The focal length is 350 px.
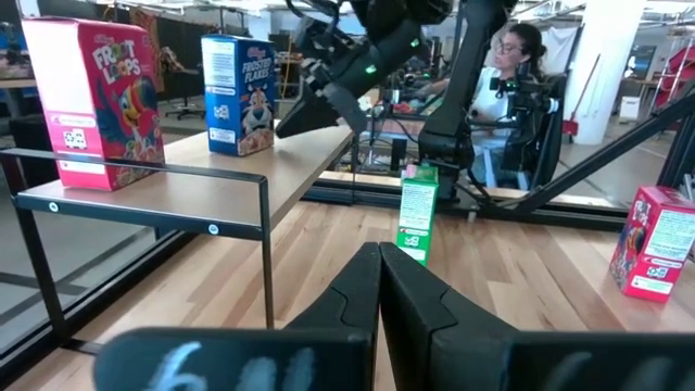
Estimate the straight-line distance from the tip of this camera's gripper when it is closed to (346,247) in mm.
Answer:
409

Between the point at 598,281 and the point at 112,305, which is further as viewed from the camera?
the point at 598,281

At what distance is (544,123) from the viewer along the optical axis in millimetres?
1536

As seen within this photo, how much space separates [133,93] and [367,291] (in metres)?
0.294

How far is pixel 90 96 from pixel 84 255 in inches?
87.47

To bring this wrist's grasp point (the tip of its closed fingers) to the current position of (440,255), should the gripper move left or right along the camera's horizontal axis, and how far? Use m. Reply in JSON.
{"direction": "right", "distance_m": 0.119}

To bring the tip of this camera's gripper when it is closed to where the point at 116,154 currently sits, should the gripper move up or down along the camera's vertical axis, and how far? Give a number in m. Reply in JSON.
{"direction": "up", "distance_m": 0.053}

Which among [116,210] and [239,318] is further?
[239,318]

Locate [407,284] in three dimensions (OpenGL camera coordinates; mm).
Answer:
(13, -19, -77)

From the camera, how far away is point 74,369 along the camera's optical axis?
0.964 feet

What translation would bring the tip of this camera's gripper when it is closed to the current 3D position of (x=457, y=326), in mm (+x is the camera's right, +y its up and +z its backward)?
(8, -2, 51)

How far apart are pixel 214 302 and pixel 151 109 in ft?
0.687

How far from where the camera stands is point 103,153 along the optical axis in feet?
0.847

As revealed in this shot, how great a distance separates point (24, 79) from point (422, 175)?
3795mm

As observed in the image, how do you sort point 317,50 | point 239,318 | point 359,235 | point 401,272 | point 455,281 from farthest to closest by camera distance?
point 359,235, point 455,281, point 317,50, point 239,318, point 401,272

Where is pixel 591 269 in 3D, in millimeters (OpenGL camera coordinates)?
(335, -99, -483)

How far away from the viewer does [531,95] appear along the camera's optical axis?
1.527 metres

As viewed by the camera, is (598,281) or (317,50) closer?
(317,50)

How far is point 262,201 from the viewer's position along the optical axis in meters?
0.227

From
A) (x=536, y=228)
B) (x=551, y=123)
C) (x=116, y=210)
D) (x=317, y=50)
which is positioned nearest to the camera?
(x=116, y=210)

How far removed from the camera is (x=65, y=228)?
2.246 metres

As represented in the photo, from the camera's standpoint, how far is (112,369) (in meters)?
0.036

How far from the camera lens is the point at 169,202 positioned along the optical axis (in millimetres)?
261

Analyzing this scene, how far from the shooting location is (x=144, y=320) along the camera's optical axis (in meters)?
0.352

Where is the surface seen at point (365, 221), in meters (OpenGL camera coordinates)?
(0.026, -0.039, -0.603)

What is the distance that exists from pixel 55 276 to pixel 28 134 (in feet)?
4.937

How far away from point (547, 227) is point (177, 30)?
17.223ft
